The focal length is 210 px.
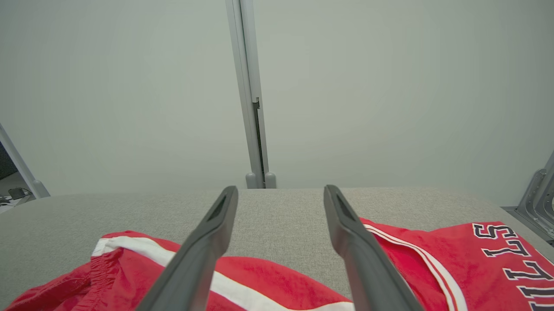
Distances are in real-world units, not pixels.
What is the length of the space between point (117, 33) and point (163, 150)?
376 millimetres

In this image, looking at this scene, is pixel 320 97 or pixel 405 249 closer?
pixel 405 249

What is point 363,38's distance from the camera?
564mm

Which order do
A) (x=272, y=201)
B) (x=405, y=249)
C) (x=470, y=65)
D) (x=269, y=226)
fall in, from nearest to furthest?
(x=405, y=249) < (x=269, y=226) < (x=272, y=201) < (x=470, y=65)

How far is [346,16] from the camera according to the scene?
546 millimetres

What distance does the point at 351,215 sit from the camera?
0.09m

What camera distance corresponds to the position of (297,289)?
0.668 feet

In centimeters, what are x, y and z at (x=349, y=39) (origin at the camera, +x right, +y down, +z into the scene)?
(20.0, -36.5, 56.9)

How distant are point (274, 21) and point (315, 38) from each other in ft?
0.39

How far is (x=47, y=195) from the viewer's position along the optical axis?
92.7 centimetres

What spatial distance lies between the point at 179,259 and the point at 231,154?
2.342 feet

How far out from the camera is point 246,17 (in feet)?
1.87

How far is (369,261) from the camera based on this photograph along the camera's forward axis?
0.07 m

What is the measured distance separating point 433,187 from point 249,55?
574 mm

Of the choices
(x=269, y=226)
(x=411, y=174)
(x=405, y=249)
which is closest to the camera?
(x=405, y=249)

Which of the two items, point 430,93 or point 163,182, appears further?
point 163,182

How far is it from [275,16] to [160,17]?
1.066 ft

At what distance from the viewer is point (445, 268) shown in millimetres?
217

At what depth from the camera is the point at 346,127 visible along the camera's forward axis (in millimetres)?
679

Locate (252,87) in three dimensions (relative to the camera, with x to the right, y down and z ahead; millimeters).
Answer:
(-71, -264, 653)

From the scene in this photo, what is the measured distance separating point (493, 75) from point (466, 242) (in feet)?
2.04

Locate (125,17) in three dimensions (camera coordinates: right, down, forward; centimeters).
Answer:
(-43.4, -45.3, 59.3)

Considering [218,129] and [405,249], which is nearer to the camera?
[405,249]
